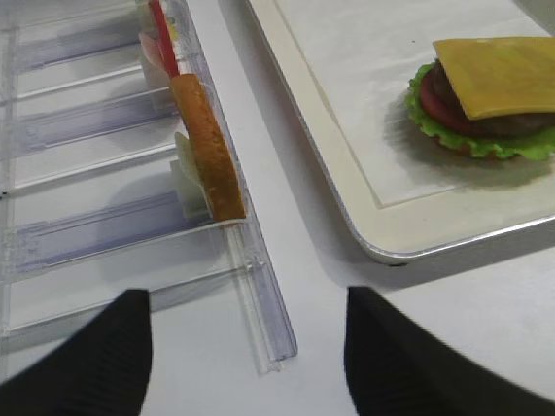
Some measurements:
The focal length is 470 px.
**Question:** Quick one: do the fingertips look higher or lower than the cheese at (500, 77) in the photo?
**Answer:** Lower.

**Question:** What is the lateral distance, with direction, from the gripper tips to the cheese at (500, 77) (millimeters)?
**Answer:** Right 171 millimeters.

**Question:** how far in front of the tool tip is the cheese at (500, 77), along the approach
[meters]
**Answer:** 0.227 meters.

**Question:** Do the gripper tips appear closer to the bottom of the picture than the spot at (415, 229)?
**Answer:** Yes.

